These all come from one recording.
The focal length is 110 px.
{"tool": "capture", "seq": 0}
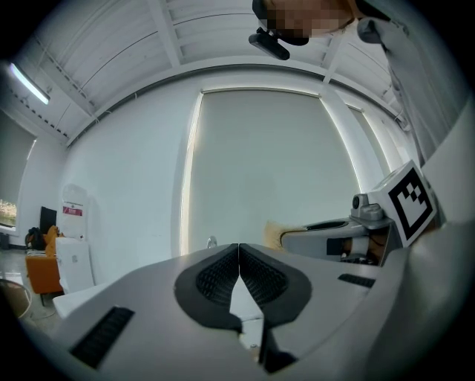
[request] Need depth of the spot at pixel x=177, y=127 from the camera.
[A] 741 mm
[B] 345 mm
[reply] A
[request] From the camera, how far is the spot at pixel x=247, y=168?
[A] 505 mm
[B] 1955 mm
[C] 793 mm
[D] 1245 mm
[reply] C
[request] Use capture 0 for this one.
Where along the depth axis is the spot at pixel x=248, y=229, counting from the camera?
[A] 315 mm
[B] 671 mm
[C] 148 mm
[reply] B
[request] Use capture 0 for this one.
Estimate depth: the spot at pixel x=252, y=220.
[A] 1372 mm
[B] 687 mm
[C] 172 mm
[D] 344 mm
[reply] B
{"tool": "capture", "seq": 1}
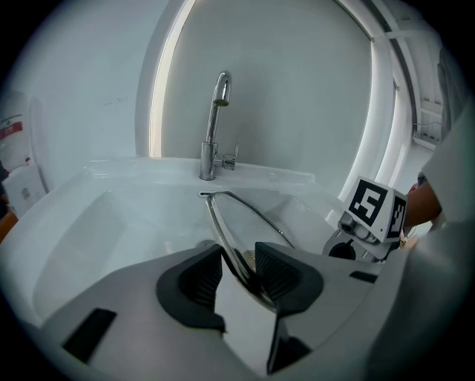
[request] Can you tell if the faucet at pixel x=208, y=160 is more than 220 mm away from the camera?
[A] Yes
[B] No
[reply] A
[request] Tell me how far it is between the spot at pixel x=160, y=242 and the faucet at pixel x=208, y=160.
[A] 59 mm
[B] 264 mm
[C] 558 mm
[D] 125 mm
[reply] B
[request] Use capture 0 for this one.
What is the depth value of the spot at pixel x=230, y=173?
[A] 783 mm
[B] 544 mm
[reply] A
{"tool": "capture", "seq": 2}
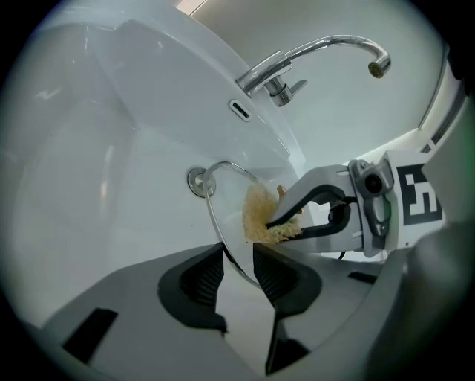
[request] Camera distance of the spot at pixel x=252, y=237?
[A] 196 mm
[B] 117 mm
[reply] B
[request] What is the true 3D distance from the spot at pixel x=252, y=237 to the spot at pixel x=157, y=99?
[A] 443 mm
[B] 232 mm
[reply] B
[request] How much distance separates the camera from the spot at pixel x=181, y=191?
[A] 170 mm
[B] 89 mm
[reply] A
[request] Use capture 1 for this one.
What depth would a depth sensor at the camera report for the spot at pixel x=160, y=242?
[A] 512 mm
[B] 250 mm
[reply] B
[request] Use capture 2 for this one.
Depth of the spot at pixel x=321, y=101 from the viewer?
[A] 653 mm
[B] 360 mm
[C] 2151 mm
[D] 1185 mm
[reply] B
